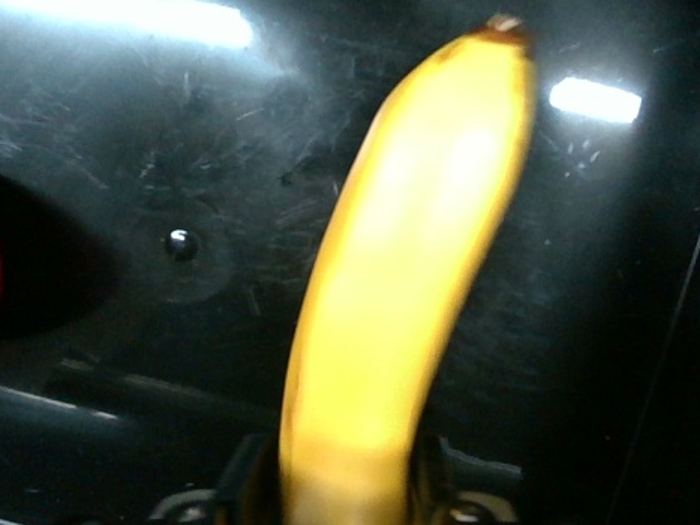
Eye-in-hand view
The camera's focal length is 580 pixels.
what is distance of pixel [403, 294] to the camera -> Looks like 4.9 inches.
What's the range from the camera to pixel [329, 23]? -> It's about 6.3 inches away.
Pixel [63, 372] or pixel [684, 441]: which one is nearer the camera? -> Pixel [684, 441] is closer to the camera.
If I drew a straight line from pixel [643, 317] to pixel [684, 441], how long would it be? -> That's roughly 1.4 inches.
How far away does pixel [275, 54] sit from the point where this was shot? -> Its depth is about 6.4 inches.
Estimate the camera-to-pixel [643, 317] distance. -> Around 6.5 inches.
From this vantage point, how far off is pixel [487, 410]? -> Somewhere near 6.8 inches.
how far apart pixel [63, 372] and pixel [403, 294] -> I'd say 4.8 inches.
